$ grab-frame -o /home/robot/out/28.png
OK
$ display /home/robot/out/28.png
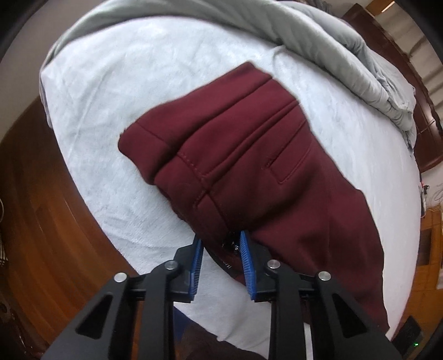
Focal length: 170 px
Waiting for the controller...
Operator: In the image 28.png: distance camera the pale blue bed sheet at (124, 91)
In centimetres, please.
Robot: The distance from the camera to the pale blue bed sheet at (124, 91) is 14.3 cm.
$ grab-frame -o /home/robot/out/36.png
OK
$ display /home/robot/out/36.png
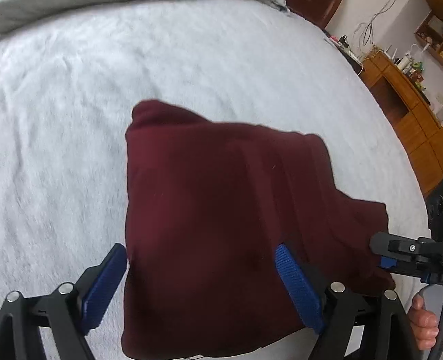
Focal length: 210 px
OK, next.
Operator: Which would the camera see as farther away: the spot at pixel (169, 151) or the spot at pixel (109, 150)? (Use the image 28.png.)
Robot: Seen from the camera, of the spot at pixel (169, 151) and the spot at pixel (109, 150) the further one is the spot at pixel (109, 150).
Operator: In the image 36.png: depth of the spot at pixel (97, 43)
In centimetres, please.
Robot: The range from the camera to the spot at pixel (97, 43) is 26.9 cm.
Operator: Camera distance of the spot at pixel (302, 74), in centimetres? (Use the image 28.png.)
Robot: The estimated depth of the spot at pixel (302, 74) from the camera is 29.3 cm.
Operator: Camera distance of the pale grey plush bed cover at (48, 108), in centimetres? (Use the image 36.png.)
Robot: The image puts the pale grey plush bed cover at (48, 108) at a depth of 16.9 cm.
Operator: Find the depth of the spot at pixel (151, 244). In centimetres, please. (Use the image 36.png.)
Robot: Along the camera's viewing axis, the spot at pixel (151, 244) is 12.5 cm out.
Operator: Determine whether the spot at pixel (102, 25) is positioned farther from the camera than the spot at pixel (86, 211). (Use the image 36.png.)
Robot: yes
